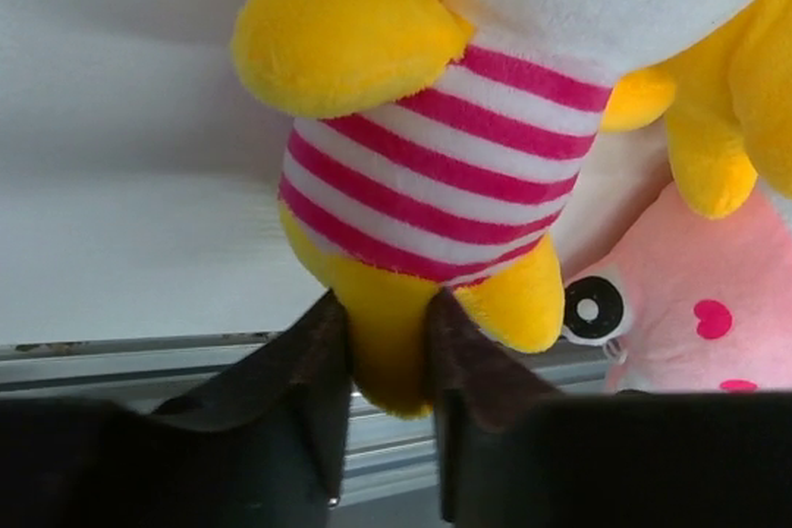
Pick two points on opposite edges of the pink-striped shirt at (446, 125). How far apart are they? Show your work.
Real size ≈ 4.9 cm
Edges: (398, 271), (475, 40)
Size in pixels = √((475 - 398)² + (271 - 40)²) = 243 px
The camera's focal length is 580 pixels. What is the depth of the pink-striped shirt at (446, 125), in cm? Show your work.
Distance = focal length · real size / size in pixels = 580 · 4.9 / 243 = 11.7 cm
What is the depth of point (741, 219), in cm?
22.4
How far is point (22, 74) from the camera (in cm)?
13.2
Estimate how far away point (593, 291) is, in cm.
25.1
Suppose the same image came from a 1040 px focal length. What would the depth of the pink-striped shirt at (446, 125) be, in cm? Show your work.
Distance = focal length · real size / size in pixels = 1040 · 4.9 / 243 = 21.0 cm
